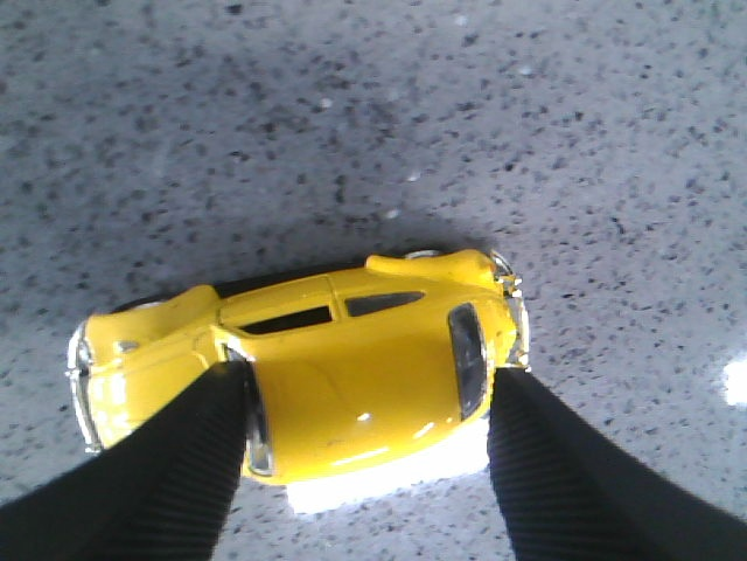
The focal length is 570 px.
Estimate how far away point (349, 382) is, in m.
0.111
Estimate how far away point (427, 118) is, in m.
0.148
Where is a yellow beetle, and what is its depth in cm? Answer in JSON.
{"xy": [375, 357], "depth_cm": 11.3}
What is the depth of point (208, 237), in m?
0.142
